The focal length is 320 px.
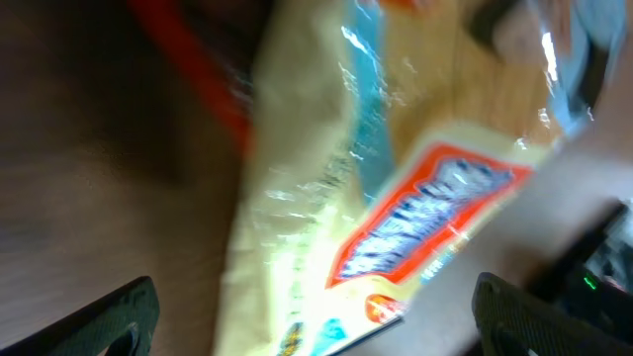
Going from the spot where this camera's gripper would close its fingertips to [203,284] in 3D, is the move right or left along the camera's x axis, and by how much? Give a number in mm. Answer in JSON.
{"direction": "left", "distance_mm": 49}

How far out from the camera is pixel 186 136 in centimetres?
11.9

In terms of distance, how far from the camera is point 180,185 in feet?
0.40

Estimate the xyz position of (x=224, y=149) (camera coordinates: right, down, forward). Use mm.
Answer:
(-37, -11, 128)

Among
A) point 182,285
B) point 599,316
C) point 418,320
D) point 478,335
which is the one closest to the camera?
point 182,285

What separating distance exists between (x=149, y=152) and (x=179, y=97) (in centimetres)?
2.2

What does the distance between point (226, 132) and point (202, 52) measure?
3.0 cm

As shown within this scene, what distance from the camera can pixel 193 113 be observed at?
0.12 meters

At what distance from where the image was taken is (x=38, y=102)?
94 millimetres

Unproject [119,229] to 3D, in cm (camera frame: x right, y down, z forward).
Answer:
(-7.2, 1.9, 11.6)

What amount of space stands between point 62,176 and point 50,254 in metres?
0.03

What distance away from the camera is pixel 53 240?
0.11 metres

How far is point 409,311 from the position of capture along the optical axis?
24.2cm

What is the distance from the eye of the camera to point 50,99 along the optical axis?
0.10 meters

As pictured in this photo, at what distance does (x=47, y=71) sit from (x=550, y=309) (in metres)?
0.14

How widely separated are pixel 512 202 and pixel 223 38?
0.27 metres

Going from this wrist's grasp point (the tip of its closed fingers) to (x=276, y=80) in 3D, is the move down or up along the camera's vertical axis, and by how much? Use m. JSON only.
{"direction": "up", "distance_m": 0.071}

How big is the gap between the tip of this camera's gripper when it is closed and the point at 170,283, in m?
0.07

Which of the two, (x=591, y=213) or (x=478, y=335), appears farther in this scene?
(x=591, y=213)

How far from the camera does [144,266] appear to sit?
12.5 centimetres

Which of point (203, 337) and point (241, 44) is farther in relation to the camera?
point (203, 337)

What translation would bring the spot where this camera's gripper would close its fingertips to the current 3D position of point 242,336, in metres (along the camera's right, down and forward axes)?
(-0.036, 0.045, 0.063)

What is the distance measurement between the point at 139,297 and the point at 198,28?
88 millimetres

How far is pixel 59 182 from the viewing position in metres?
0.10

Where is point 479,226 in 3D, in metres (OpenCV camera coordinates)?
(0.132, 0.040, 0.261)

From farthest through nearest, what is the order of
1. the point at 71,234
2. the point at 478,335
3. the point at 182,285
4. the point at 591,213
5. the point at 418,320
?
1. the point at 591,213
2. the point at 478,335
3. the point at 418,320
4. the point at 182,285
5. the point at 71,234

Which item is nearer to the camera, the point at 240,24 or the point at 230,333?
the point at 240,24
